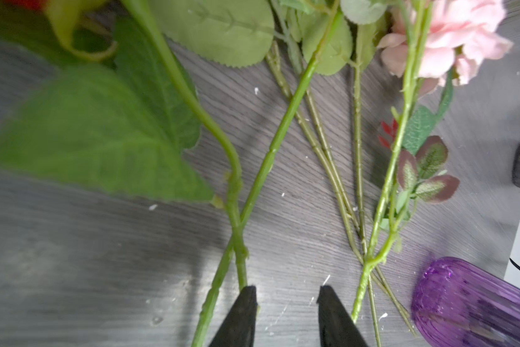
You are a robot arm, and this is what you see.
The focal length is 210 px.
Looking at the image, does the green leaf at (226, 30) sit to the right of the end effector?
[A] No
[B] Yes
Answer: [A] No
The bright green stem at (335, 16), left or right of the fingertips, and how much?
[A] left: 28 millimetres
[B] right: 28 millimetres
Answer: [B] right: 28 millimetres
how far forward must the claw go to be level with the bright green stem at (335, 16)
[A] 156 millimetres
[B] 71 millimetres
Answer: [B] 71 millimetres
Tell me the distance from the camera to the green leaf at (226, 30).
[A] 64 millimetres
[B] 91 millimetres
[C] 45 millimetres
Answer: [B] 91 millimetres
